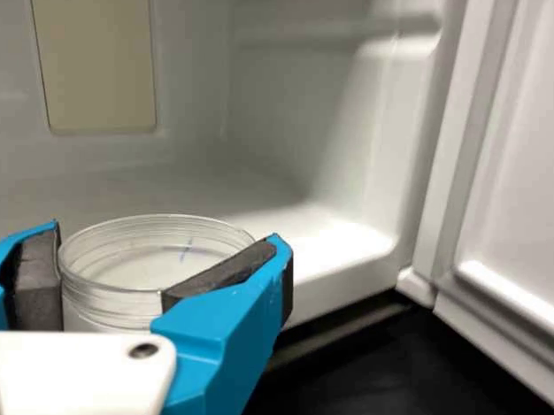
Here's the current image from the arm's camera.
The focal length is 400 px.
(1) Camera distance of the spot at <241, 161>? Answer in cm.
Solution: Its depth is about 46.3 cm.
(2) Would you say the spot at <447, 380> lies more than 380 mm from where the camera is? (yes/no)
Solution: no
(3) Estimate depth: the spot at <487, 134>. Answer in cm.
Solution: The spot at <487, 134> sits about 21.6 cm away.
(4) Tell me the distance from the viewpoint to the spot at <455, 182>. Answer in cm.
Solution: Somewhere near 24.0 cm.
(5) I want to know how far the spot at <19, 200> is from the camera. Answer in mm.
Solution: It's about 342 mm away.
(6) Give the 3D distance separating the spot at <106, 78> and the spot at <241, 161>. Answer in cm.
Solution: I'd say 16.4 cm.
